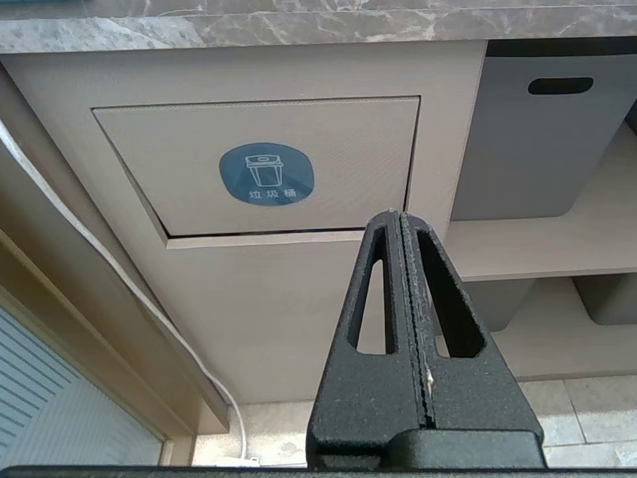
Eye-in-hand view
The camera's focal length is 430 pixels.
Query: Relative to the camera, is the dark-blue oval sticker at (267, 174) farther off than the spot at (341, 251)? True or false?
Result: False.
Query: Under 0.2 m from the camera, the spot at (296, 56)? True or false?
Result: False.
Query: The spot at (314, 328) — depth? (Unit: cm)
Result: Approximately 73.3 cm.
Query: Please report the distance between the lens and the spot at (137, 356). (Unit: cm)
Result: Approximately 69.8 cm.
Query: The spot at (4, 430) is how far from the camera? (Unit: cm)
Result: Approximately 47.8 cm.
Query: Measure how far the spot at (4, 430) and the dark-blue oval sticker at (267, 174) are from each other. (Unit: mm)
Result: Approximately 379 mm.
